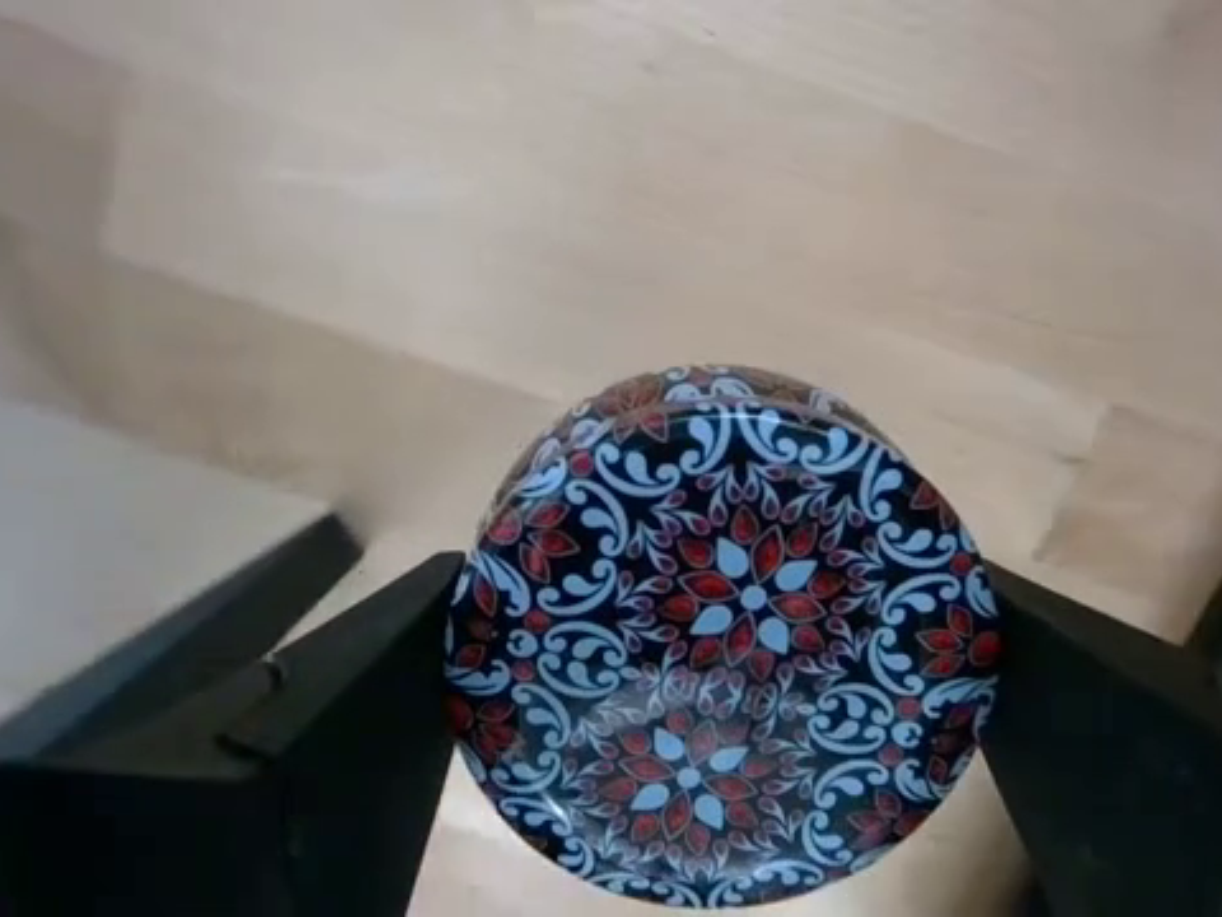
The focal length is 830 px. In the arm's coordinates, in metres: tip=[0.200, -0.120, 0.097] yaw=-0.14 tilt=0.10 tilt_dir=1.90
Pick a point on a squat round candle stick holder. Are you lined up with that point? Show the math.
Squat round candle stick holder: pixel (714, 632)
Spot straight below the gripper: (719, 598)
Gap right in the picture ≈ -0.002 m
Gap up in the picture ≈ 0.008 m (measured in the arm's xy plane; from this camera angle, the point appears below the landing spot)
Picture right, in the arm's axes = (cos(yaw), sin(yaw)) = (cos(-0.14), sin(-0.14)) = (0.990, -0.140)
Picture up, in the arm's axes = (-sin(yaw), cos(yaw)) = (0.140, 0.990)
Move = gap right · picture right + gap up · picture up = -0.002 · (0.990, -0.140) + 0.008 · (0.140, 0.990) = (-0.001, 0.008) m
New position = tip + move = (0.200, -0.120) + (-0.001, 0.008) = (0.199, -0.112) m
Length of the move = √((-0.001)² + 0.008²) = 0.008 m
Lined up (within 0.02 m)? 0.008 < 0.02, so yes
